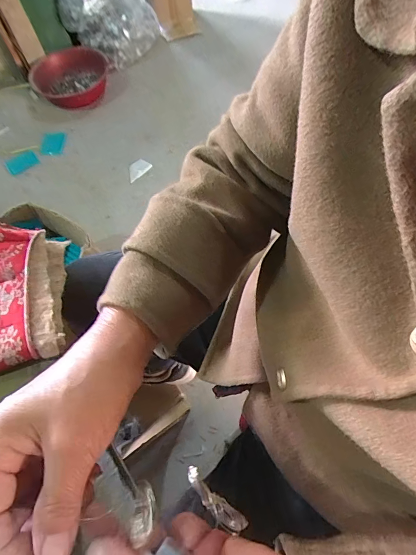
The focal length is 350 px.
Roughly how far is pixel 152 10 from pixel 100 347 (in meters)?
2.148

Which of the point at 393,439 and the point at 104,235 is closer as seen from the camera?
the point at 393,439

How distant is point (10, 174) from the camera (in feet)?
4.656

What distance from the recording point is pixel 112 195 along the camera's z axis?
1357 millimetres

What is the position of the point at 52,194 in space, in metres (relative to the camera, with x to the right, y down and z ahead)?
(-0.627, -0.334, 1.401)

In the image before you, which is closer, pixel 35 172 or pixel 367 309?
pixel 367 309

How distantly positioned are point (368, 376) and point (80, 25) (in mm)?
1948

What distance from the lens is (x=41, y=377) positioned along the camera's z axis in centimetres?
20.8

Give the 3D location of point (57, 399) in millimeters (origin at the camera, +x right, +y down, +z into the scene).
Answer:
(-82, 67, 190)

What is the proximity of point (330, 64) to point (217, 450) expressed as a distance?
0.924 metres

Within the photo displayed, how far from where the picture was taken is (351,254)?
0.608 ft

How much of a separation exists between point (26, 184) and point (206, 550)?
1486mm

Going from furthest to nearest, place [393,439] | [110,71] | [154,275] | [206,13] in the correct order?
[206,13], [110,71], [154,275], [393,439]

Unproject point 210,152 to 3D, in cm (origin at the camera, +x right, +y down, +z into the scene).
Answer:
(0.2, -10.6, 29.5)

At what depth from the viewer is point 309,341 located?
23.8 centimetres

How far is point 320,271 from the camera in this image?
0.204 meters

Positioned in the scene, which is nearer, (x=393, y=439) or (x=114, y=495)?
(x=393, y=439)

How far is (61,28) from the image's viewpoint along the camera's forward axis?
5.057ft

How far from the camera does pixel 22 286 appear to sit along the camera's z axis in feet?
1.129

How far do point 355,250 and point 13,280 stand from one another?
0.318 m

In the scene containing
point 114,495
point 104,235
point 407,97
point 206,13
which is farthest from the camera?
point 206,13

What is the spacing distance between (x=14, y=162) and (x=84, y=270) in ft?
4.281

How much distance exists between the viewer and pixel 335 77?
6.48 inches
